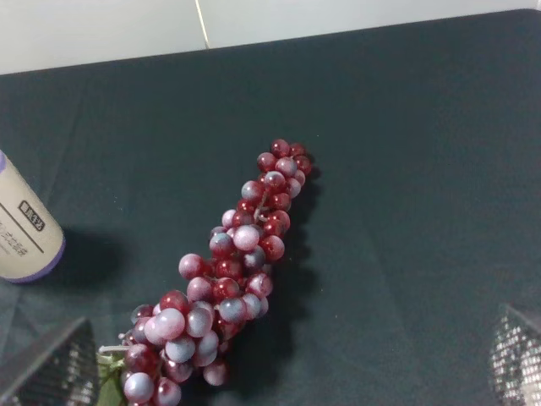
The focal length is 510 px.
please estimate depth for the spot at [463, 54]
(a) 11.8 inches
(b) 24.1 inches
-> (b) 24.1 inches
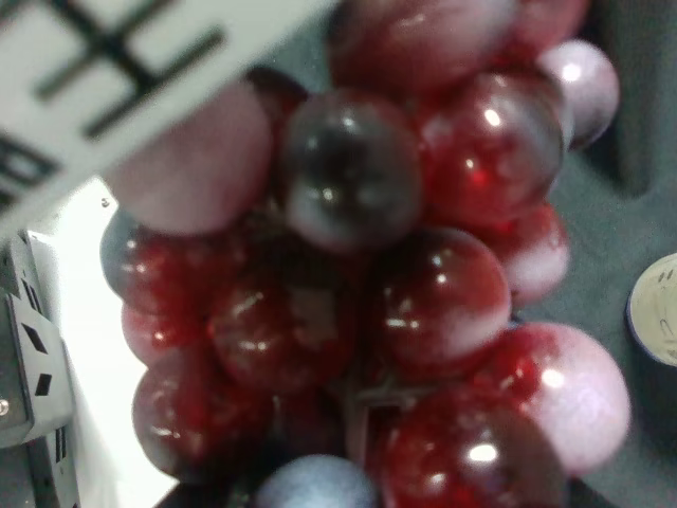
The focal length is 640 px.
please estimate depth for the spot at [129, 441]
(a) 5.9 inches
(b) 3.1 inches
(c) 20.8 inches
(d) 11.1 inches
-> (c) 20.8 inches
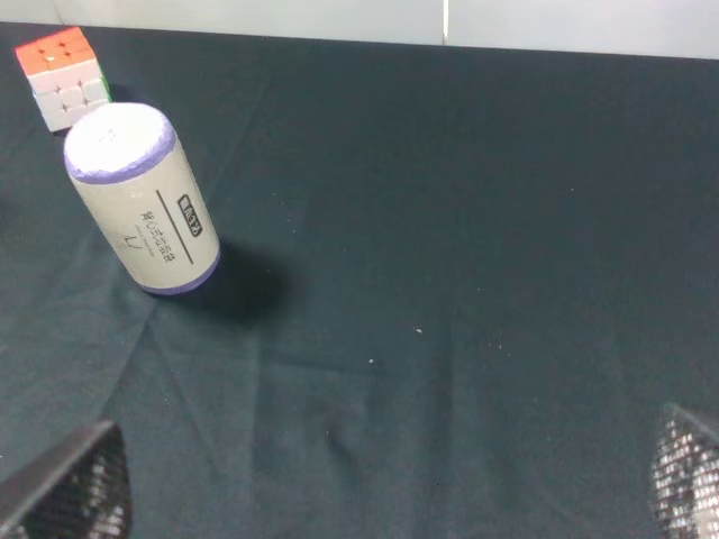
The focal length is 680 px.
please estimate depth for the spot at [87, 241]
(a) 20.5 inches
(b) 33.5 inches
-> (a) 20.5 inches
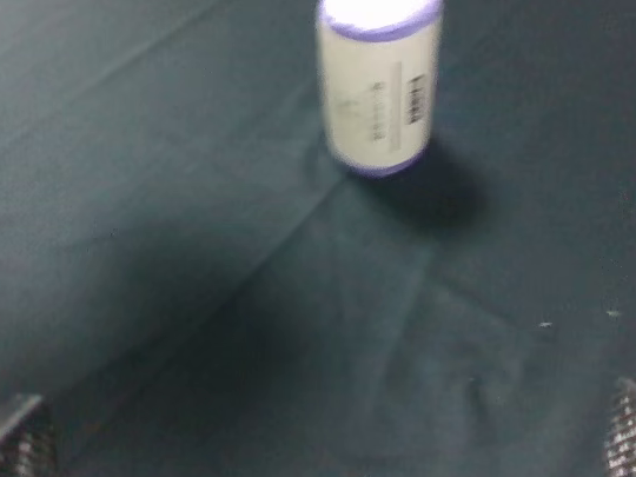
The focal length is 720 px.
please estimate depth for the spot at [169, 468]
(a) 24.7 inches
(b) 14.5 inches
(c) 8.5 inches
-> (b) 14.5 inches
